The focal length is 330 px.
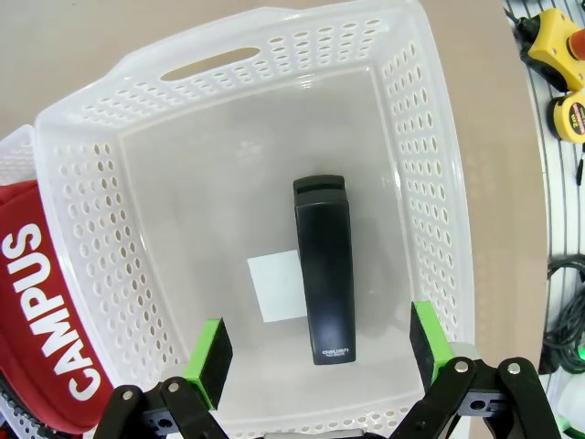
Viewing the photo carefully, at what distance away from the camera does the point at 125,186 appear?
0.22 meters

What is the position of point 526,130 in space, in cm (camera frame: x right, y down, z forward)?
(17.5, -7.1, 19.8)

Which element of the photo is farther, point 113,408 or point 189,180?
point 189,180

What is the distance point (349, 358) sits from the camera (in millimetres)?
198

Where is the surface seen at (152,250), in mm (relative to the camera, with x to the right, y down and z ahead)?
(-104, 19, 229)

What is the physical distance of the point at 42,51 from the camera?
0.20 m

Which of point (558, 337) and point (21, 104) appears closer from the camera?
point (21, 104)

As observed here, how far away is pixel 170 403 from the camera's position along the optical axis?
8.7 centimetres

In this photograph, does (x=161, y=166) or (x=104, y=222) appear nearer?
(x=104, y=222)

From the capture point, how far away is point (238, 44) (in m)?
0.14

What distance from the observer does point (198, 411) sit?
8.4 cm

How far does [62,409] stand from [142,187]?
7.42 inches

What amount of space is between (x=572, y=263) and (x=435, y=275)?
0.34m

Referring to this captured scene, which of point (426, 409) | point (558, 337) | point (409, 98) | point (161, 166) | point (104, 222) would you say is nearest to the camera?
point (426, 409)

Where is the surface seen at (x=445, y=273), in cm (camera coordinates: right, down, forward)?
(8.4, 2.7, 16.8)

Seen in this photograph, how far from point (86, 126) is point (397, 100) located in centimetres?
19.2

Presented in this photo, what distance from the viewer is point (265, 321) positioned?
23.6cm

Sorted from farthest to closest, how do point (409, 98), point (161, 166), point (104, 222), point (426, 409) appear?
1. point (161, 166)
2. point (104, 222)
3. point (409, 98)
4. point (426, 409)

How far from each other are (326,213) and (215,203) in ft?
0.27

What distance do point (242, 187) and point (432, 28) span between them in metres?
0.17

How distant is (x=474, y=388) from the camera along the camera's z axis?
8.1 centimetres

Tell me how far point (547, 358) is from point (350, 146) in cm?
44.5

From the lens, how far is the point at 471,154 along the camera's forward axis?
0.21 m
